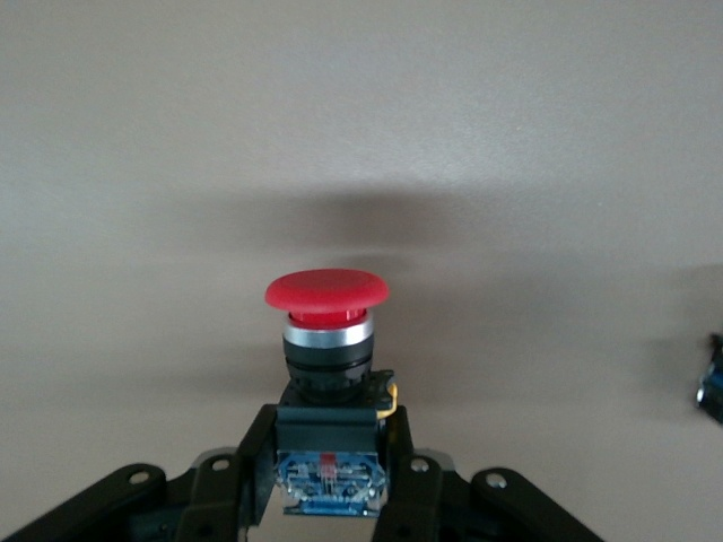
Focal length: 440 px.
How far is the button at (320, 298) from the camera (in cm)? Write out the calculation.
Physical size: about 3.7 cm
Edge pixels: (266, 298), (385, 298)
Size in the image = 385 - 266 = 119 px
Depth = focal length * physical size / size in the image = 440 * 3.7 / 119 = 13.7 cm
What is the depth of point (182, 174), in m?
0.220
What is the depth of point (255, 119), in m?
0.213
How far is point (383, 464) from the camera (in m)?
0.141
